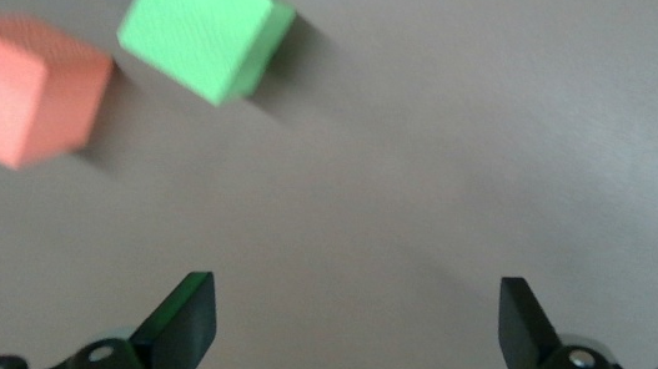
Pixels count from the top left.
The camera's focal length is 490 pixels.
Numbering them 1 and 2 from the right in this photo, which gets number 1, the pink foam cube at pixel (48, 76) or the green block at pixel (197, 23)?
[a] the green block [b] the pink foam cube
[a]
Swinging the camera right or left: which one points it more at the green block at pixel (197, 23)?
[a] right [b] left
[b]
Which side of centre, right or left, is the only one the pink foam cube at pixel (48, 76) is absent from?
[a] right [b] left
[a]
